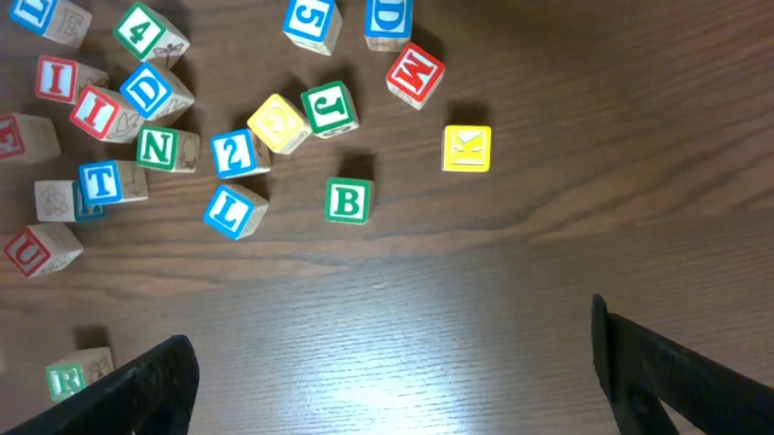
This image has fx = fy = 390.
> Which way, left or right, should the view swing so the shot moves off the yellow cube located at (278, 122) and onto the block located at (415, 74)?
right
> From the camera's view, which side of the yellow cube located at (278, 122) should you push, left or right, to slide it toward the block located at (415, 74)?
left
